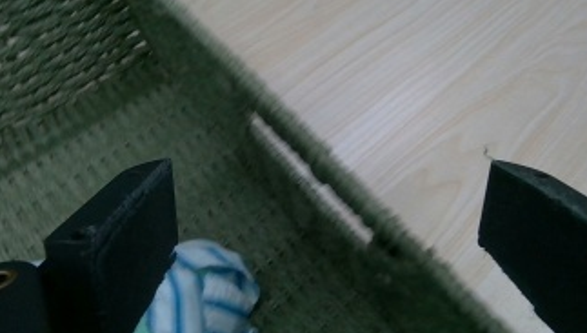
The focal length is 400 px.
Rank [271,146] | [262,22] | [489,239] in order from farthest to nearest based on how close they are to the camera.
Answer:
[262,22] → [271,146] → [489,239]

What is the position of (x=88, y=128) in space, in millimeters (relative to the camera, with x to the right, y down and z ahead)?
(-148, -28, 282)

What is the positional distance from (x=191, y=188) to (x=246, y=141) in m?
0.064

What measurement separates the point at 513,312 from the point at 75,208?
0.274m

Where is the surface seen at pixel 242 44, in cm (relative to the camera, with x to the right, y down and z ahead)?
(-4.1, -9.9, 31.9)

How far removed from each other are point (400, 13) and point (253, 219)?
0.216 m

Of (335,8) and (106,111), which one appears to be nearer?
(106,111)

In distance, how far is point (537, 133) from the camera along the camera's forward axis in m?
0.276

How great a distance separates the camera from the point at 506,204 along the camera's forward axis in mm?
87

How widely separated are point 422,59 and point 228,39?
15.8 centimetres

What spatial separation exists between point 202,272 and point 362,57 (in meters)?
0.204

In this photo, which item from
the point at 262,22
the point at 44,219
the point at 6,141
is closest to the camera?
the point at 44,219

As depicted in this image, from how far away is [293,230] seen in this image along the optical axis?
0.804ft

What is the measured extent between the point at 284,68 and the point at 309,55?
24mm

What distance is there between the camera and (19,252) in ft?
0.797

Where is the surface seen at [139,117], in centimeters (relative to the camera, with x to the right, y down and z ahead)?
(-11.2, -3.6, 28.5)

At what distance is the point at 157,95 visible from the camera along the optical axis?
0.962ft

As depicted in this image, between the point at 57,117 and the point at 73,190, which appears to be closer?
the point at 73,190

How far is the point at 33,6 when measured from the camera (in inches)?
9.12

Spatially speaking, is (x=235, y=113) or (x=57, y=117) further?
(x=57, y=117)

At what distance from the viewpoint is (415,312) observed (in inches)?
6.43

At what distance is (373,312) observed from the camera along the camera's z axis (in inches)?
8.77

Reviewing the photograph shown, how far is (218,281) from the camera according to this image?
0.198 meters
